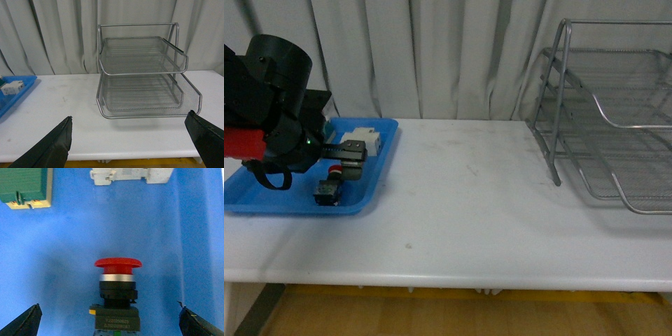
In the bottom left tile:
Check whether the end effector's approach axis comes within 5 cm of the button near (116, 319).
Yep.

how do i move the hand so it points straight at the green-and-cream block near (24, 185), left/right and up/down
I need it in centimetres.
left 7.2; up 5.8

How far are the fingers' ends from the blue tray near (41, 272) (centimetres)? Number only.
9.8

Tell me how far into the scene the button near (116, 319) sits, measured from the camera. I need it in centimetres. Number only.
12.5

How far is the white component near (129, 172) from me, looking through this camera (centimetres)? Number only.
17.2

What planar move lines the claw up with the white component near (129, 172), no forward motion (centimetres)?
right 2.9; up 6.8

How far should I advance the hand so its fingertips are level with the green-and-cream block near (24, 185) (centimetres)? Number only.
10.0

